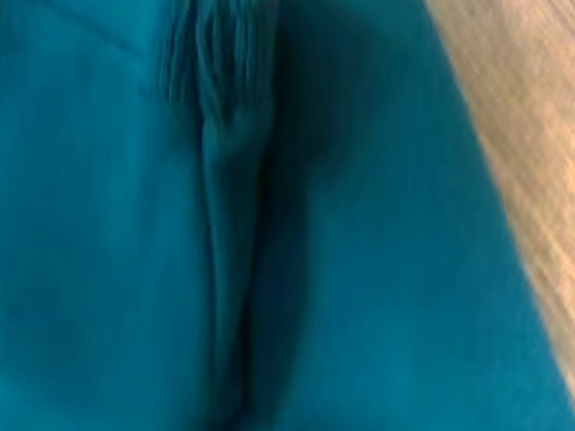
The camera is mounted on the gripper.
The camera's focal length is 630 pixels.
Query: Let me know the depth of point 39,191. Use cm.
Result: 15.0
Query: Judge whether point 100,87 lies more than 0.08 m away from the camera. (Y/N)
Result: Y
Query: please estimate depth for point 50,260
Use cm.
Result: 14.9
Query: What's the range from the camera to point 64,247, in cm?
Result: 14.9
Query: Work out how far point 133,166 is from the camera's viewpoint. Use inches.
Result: 5.7
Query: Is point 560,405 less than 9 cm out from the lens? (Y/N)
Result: N
